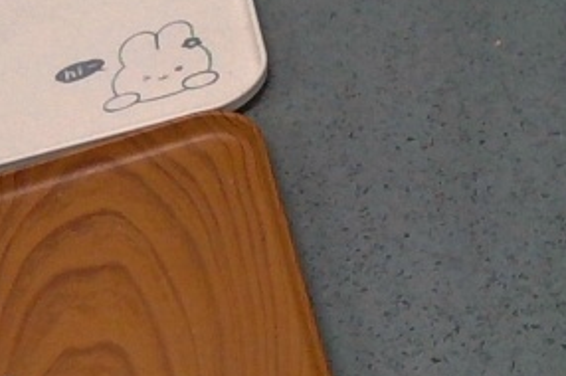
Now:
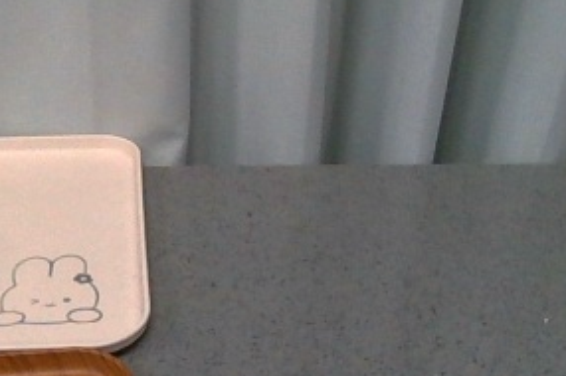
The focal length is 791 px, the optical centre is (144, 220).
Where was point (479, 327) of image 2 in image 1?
out of view
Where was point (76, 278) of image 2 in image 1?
[184, 43]
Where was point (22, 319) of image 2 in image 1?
[138, 98]
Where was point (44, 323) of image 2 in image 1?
[160, 97]
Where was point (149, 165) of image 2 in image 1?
out of view
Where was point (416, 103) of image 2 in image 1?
out of view
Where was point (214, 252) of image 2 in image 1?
out of view
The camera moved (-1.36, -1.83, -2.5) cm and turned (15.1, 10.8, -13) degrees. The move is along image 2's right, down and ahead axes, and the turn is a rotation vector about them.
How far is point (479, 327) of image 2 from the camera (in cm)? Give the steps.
In image 1: out of view, so can't triangulate
Depth by eye ~ 46.5 cm
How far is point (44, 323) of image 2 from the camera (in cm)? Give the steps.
In image 1: (160, 97)
Lens distortion: small
Without the rotation = (160, 97) rotated by (-15.1, -10.8, 13) degrees = (14, 295)
Parallax in x = 14 - 44 = -30 px
Pixels from centre = 14 - 144 = -130 px
Depth = (focal length * move right - pixels from centre * move ahead) / parallax = (791 * (-1.36) - (-130) * (-2.5)) / (-30) = (-1075.76 - 325) / (-30) = -1400.76 / (-30) = 46.7 cm
